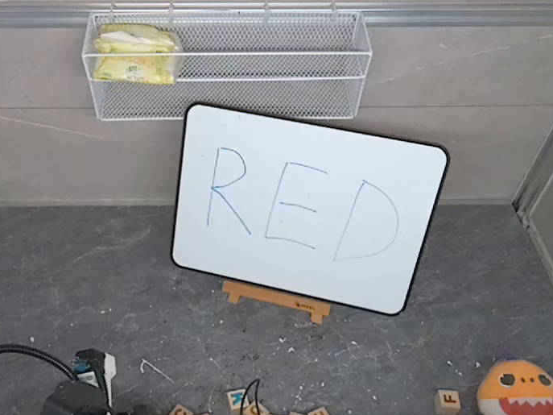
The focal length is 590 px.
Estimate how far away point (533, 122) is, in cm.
111.8
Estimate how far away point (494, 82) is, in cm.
105.1
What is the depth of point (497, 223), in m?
1.219
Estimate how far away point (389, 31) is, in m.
0.982
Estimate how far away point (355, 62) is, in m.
0.915
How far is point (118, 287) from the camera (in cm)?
110.5
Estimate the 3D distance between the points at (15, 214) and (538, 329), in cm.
103.3
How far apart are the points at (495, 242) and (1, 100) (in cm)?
99.4
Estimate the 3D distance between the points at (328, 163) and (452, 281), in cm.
38.7
